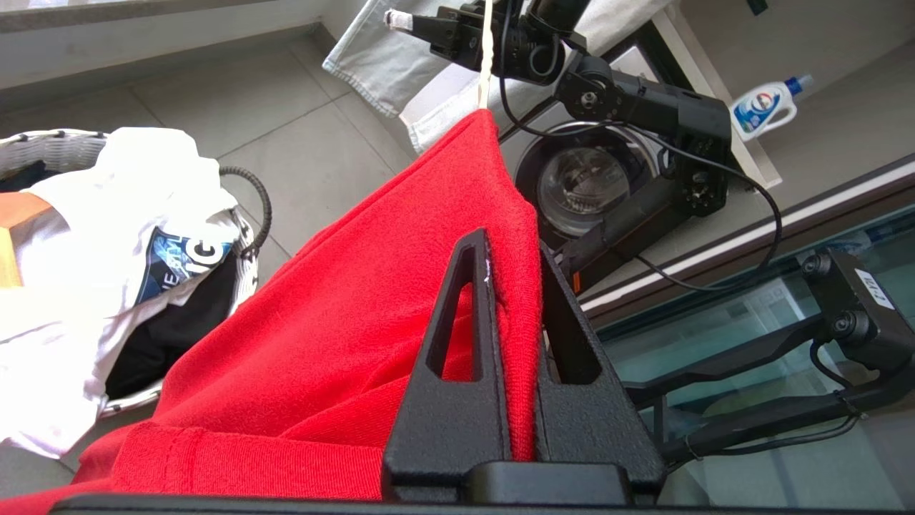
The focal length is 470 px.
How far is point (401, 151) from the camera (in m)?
1.657
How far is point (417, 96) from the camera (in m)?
0.995
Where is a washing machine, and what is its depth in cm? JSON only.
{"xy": [582, 186], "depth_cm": 166.6}
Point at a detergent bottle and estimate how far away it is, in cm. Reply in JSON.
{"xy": [765, 106], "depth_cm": 148.3}
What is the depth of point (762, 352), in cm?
37.7
